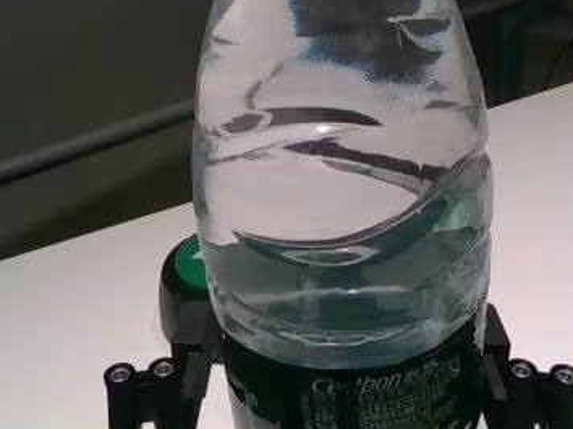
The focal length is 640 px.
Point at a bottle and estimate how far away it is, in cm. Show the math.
Position in the image: (343, 185)
Edge pixels: (196, 106), (484, 106)
Size in pixels = 484 − 196 = 288 px
Actual size ≈ 5.4 cm
Distance = focal length × actual size / size in pixels = 640 × 5.4 / 288 = 12.0 cm
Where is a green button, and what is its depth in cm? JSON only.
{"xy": [188, 261], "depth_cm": 30.8}
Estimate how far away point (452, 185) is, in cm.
11.4
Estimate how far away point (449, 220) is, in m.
0.115
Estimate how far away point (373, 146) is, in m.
0.109
